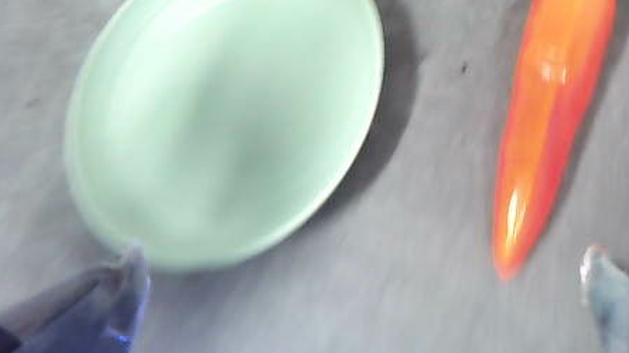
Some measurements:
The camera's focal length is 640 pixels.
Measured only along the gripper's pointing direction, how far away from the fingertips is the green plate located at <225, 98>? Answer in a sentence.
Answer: Ignoring sideways offset, the green plate located at <225, 98> is ahead of the fingertips along the gripper's axis by 9.8 inches.
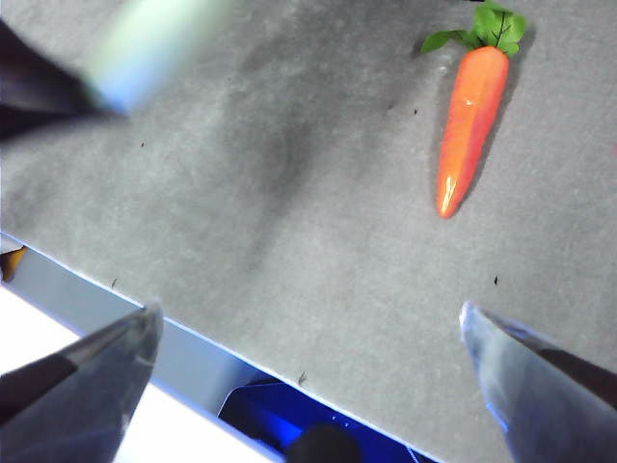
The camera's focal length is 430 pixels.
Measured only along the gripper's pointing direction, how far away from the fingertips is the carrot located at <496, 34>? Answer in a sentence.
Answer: Ignoring sideways offset, the carrot located at <496, 34> is ahead of the fingertips along the gripper's axis by 10.7 inches.
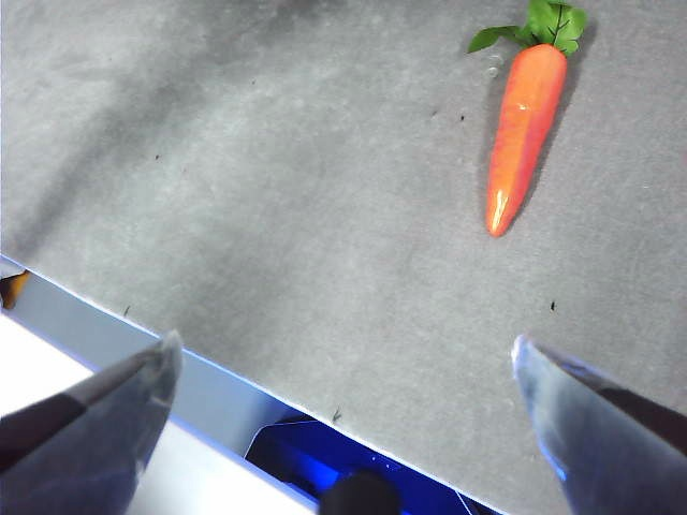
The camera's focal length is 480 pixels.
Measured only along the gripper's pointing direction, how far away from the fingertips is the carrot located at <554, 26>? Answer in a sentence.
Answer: Ignoring sideways offset, the carrot located at <554, 26> is ahead of the fingertips along the gripper's axis by 10.7 inches.
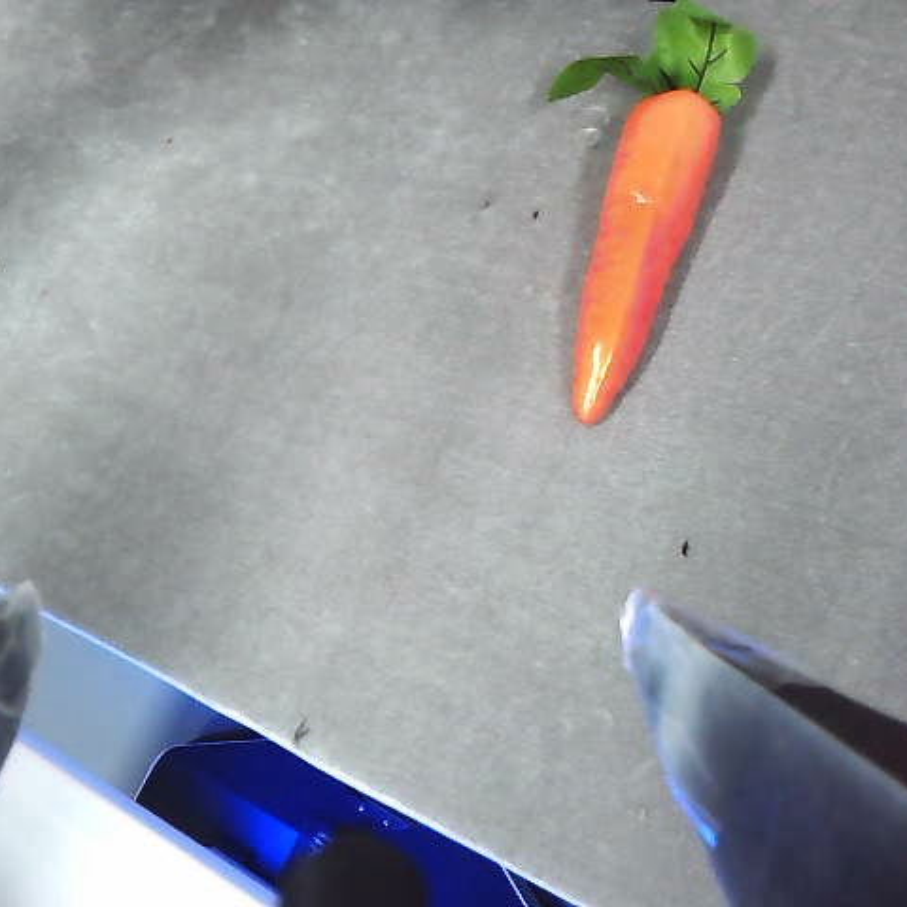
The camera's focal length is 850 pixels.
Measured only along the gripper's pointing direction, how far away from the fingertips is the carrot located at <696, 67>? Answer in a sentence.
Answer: Ignoring sideways offset, the carrot located at <696, 67> is ahead of the fingertips along the gripper's axis by 10.7 inches.
